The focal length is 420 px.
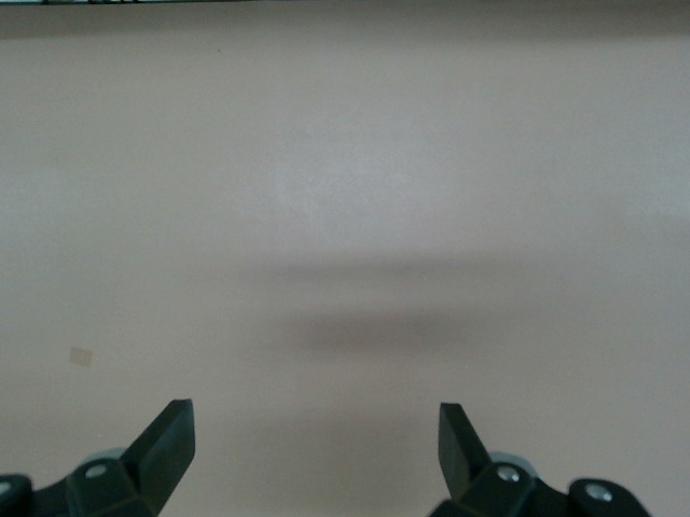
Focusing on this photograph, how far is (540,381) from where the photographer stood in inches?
21.99

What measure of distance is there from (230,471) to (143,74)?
0.548m

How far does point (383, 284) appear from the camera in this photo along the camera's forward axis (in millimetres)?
551

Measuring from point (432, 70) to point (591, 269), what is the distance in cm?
33.0

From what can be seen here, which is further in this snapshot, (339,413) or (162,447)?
(339,413)

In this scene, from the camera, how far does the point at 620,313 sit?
0.547 m

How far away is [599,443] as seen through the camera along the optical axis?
565 millimetres

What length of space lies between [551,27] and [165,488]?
613mm

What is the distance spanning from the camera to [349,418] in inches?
22.41

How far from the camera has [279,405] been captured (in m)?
0.571

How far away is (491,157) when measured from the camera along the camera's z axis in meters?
0.532

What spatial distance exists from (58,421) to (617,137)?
0.846m

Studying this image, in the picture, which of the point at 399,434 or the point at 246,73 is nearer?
the point at 246,73

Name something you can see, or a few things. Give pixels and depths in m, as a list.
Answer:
- table (314, 411): 0.570 m

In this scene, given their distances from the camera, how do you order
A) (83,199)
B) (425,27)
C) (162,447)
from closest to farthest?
1. (162,447)
2. (425,27)
3. (83,199)

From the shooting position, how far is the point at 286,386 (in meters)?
0.568

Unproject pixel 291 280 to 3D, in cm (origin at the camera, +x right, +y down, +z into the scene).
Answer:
(-7.4, 2.7, 55.4)

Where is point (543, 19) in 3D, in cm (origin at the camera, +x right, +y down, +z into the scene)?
(24.4, -29.9, 51.4)
